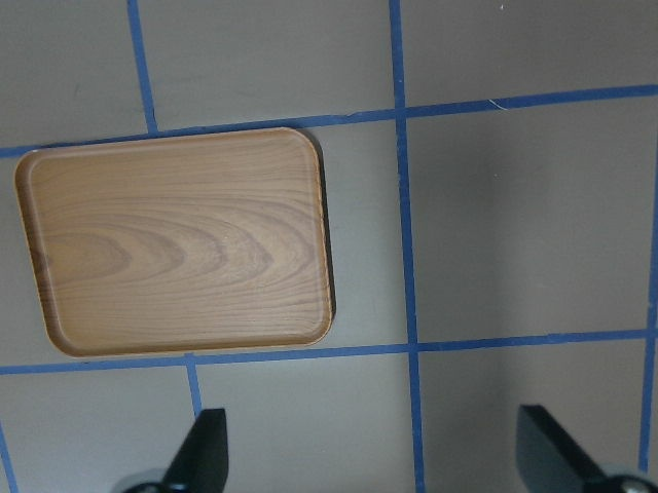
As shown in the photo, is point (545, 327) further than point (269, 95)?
Yes

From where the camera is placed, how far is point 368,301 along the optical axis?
0.497m

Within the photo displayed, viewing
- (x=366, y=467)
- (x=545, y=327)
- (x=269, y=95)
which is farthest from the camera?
(x=366, y=467)

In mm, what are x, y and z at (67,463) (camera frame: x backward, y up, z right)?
(-562, -255, -313)

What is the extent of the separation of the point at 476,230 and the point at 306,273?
176 millimetres

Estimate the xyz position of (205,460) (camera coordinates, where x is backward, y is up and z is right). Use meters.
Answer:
(-0.123, -0.055, -0.033)

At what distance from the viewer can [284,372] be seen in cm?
51.9

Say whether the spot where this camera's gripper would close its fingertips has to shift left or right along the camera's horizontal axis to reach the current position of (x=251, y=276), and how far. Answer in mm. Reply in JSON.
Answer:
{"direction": "left", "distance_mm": 96}

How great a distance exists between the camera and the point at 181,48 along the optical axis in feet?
1.486

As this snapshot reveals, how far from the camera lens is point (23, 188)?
48.8 cm

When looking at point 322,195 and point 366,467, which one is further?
point 366,467

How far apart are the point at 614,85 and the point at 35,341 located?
648 mm

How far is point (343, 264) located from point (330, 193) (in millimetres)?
74

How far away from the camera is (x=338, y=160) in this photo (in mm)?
467

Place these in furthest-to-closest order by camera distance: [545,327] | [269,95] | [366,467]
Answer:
[366,467] > [545,327] > [269,95]

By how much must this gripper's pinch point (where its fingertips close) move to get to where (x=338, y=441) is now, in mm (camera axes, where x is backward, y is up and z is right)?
(-374, -159, -5)

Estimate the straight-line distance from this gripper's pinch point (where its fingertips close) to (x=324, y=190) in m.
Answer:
0.335

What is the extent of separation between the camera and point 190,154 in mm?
473

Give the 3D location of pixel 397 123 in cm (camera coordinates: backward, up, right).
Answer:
(-45.6, 11.9, 6.3)

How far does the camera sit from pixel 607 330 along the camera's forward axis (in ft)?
1.602

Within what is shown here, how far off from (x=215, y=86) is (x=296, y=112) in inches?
3.22

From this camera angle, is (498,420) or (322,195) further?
(498,420)

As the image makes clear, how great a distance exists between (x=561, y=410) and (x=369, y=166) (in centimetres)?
33.2

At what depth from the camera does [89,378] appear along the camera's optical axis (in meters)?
0.535

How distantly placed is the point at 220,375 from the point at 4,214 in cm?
28.3

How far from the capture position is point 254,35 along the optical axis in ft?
1.465

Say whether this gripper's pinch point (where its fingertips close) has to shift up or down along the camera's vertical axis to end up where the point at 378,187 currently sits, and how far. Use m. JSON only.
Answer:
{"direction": "up", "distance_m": 0.118}
